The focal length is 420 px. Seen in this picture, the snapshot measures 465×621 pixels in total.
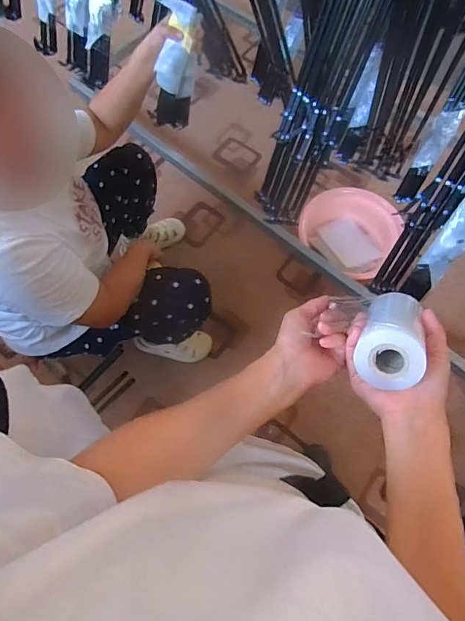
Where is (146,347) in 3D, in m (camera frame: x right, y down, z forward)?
(-0.276, 0.116, 1.318)

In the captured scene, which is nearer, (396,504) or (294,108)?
(396,504)

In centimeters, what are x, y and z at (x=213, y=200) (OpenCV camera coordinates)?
(-7.6, -43.3, 160.9)

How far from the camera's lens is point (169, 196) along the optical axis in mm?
1623

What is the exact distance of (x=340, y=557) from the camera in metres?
0.234

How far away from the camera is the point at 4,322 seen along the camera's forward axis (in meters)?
0.950

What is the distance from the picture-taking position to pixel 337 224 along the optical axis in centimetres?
157.8

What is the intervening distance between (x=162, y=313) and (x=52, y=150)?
1.391ft

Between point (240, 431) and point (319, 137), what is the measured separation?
606mm

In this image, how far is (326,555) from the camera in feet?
0.767

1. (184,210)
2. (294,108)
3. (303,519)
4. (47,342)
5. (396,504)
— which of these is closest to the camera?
(303,519)

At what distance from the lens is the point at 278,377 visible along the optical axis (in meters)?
0.374

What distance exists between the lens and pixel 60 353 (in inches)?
41.74

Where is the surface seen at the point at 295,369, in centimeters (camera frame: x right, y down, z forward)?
(5.7, 5.3, 37.9)

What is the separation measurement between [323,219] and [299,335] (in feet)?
4.152

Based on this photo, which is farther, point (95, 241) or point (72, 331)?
point (72, 331)

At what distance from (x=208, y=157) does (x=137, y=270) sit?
0.928 meters

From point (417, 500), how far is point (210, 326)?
1.166 meters

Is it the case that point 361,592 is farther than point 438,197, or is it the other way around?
point 438,197

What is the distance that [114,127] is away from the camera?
993 millimetres

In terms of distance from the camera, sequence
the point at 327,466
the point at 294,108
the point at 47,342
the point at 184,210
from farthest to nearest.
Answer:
the point at 184,210 > the point at 327,466 > the point at 47,342 > the point at 294,108

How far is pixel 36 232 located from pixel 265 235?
93.9 cm

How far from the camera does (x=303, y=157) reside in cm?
78.4
